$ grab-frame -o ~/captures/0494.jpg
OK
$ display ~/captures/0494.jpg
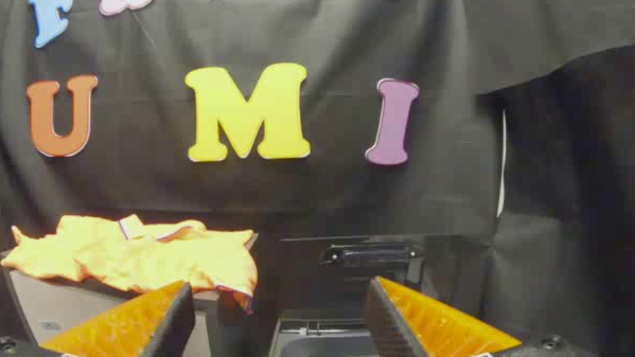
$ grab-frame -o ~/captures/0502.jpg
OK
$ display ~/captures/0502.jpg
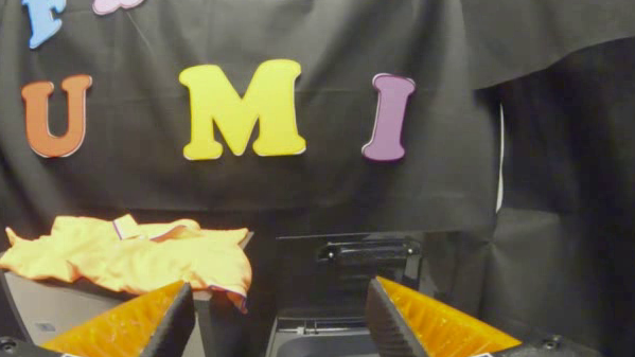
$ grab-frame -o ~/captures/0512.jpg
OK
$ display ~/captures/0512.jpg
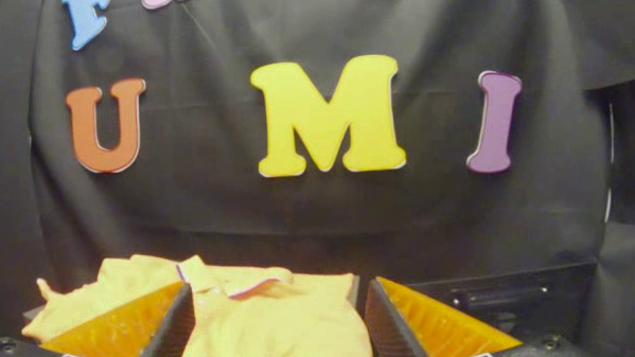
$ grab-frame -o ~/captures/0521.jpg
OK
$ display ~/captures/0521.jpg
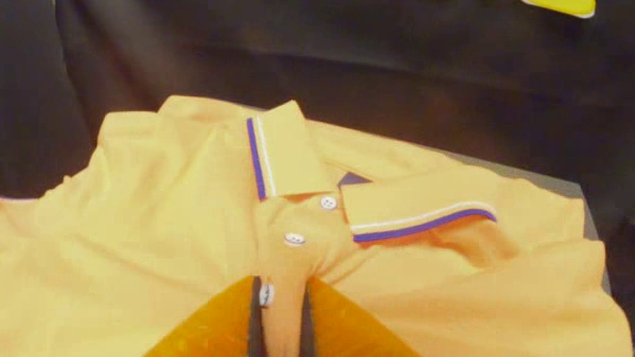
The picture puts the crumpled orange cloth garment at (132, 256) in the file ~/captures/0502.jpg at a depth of 42.4 centimetres.
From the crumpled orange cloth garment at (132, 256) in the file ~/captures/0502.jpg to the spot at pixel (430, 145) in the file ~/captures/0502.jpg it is 84.9 centimetres.
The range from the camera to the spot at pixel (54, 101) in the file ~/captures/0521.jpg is 67.7 centimetres.
